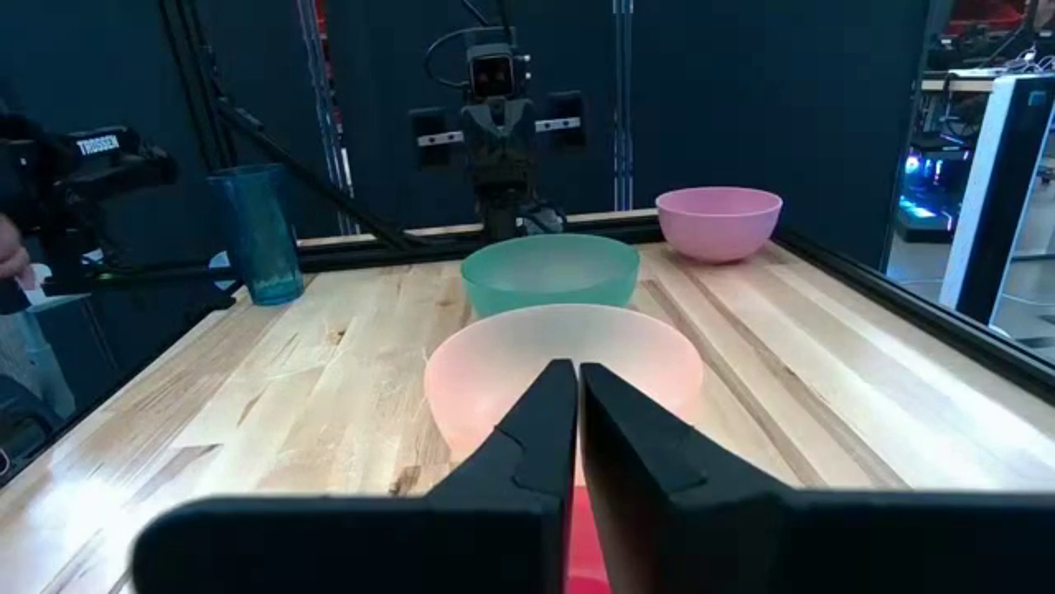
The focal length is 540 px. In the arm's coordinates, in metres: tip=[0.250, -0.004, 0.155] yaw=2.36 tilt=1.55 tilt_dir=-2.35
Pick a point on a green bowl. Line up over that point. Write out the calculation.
Green bowl: pixel (533, 261)
Where the gripper would land: below the picture
Offset right in the picture: about -0.013 m
Offset up in the picture: about 0.426 m
Picture right, in the arm's axes = (cos(yaw), sin(yaw)) = (cos(2.36), sin(2.36)) = (-0.710, 0.704)
Picture up, in the arm's axes = (-sin(yaw), cos(yaw)) = (-0.704, -0.710)
Move = offset right * picture right + offset up * picture up = -0.013 * (-0.710, 0.704) + 0.426 * (-0.704, -0.710) = (-0.291, -0.312) m
New position = tip + move = (0.250, -0.004) + (-0.291, -0.312) = (-0.041, -0.316) m
Length of the move = sqrt((-0.291)^2 + (-0.312)^2) = 0.427 m
Lined up before the move (within 0.02 m)? 0.427 >= 0.02, so no
